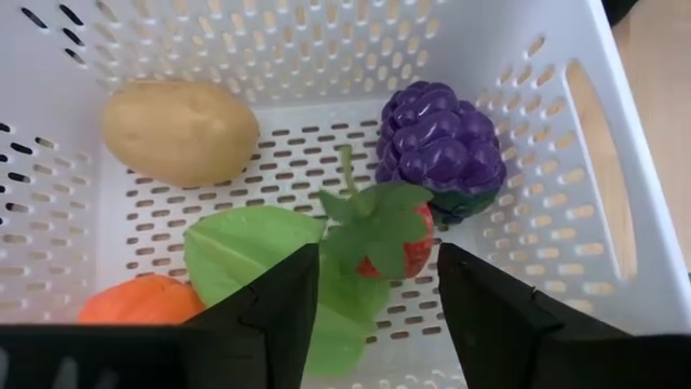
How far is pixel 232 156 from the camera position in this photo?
144 mm

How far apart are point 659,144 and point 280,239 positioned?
19.7cm

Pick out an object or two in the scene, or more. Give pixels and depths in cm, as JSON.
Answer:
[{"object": "potato", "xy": [181, 132], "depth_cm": 13.1}, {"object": "green leaf", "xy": [248, 251], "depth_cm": 12.2}, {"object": "strawberry", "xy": [394, 235], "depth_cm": 11.3}]

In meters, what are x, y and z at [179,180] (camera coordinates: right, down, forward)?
(-0.071, -0.007, 0.146)

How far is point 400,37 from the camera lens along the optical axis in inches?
5.75

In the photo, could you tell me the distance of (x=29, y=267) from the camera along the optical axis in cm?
12.2

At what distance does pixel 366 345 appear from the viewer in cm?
14.6

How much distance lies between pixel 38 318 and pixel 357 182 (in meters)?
0.131

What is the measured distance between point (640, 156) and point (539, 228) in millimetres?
45

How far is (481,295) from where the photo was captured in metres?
0.077

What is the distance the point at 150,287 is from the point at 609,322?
142 millimetres

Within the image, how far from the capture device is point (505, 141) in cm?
13.4

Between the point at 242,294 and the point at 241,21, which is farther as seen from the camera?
the point at 241,21

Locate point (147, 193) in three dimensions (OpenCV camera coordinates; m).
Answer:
(-0.092, -0.002, 0.159)

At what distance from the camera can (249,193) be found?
0.528ft

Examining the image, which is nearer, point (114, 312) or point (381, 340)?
point (114, 312)

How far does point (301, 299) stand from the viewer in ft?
0.263

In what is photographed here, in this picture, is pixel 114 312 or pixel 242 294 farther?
pixel 114 312
